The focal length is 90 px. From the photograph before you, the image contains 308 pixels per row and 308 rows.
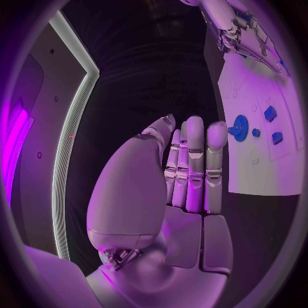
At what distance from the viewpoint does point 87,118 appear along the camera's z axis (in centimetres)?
109.8

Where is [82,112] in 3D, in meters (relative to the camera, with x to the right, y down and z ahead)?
(-1.351, -0.618, 1.206)

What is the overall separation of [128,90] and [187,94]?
27.04 inches

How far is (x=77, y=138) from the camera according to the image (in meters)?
1.094

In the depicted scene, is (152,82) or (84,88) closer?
(152,82)

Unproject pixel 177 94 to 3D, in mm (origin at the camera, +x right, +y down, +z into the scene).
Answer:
(207, -459, 741)

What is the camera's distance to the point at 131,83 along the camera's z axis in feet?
3.127

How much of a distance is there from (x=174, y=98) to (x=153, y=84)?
0.289m

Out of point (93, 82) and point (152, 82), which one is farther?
point (93, 82)

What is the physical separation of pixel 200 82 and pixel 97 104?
55.96 inches

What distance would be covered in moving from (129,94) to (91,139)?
0.679m

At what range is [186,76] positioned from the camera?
757mm

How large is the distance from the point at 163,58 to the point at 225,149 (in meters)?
1.197

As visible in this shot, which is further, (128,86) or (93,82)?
(93,82)

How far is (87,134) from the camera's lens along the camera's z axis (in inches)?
39.89

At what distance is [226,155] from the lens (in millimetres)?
264

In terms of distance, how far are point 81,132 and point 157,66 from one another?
4.500 feet

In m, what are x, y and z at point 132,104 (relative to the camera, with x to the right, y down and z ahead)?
(-0.256, -0.433, 0.867)

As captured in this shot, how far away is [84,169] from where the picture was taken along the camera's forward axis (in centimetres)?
91.8

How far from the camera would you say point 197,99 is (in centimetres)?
68.0

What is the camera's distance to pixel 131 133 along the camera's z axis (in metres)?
0.793
